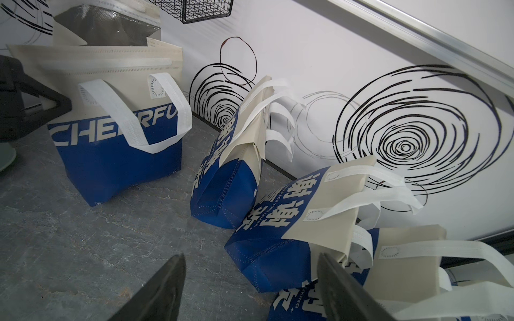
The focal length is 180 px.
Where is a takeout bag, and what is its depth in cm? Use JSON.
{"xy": [300, 222], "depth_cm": 24.9}
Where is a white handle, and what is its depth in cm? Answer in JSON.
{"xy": [97, 88], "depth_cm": 24.4}
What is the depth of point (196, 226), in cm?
40.6
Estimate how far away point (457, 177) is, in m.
0.423
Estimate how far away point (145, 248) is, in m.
0.351
